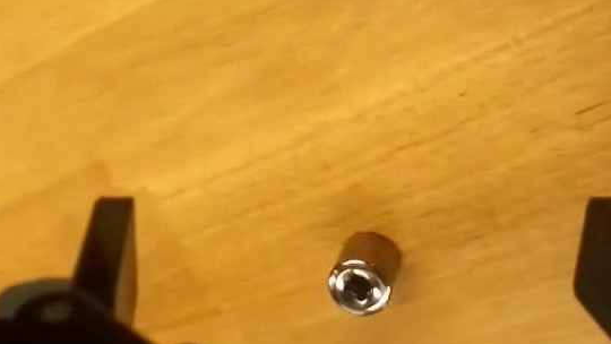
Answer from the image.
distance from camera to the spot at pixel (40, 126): 41 centimetres
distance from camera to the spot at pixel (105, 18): 38 centimetres
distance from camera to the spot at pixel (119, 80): 39 centimetres
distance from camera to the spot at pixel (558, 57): 33 centimetres
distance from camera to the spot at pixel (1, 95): 41 centimetres
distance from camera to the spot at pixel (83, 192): 42 centimetres
